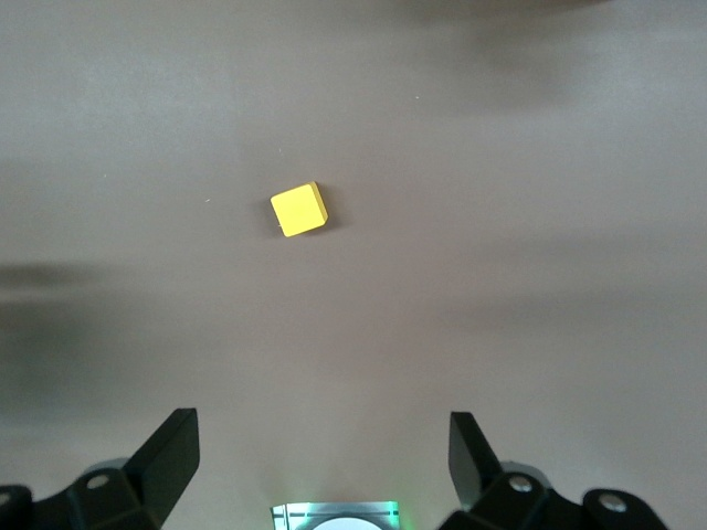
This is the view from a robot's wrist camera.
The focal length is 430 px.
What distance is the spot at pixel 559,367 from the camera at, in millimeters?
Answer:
585
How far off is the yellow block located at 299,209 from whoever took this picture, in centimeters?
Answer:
49.0
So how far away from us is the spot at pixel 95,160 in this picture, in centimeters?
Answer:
52.7
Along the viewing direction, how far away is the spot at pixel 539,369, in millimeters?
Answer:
587
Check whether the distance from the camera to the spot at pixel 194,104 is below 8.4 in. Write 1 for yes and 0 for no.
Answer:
0
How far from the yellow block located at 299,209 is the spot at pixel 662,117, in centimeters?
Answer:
43.7
